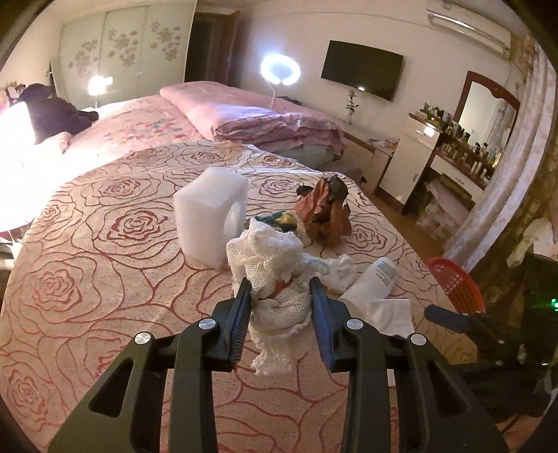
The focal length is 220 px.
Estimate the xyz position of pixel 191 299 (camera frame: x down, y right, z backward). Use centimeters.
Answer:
(6.1, -7.8, -17.5)

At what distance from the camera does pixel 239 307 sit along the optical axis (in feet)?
0.29

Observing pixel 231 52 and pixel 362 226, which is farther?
pixel 231 52

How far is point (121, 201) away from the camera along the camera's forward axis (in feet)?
0.80

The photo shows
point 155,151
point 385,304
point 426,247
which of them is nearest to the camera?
point 385,304

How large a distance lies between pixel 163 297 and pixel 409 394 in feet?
0.63

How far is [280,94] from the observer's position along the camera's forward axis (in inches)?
103.47

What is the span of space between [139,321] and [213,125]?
30.43 inches

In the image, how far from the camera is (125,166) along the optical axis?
1.091ft

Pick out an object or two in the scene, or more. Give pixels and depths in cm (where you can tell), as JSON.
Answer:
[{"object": "mesh wad", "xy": [276, 275]}, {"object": "brown paper", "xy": [324, 213], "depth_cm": 24.4}, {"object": "foam block", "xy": [209, 216], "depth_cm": 16.0}]

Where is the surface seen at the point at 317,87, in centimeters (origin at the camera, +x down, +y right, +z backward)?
(-175.0, 47.0, -215.7)

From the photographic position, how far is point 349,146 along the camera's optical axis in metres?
1.73

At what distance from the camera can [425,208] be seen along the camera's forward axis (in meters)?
1.42

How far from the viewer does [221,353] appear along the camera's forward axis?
63 millimetres

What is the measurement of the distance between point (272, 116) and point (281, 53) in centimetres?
248.5

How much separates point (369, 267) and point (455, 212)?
5.292 feet

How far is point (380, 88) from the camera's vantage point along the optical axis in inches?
62.19

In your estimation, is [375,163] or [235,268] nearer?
[235,268]
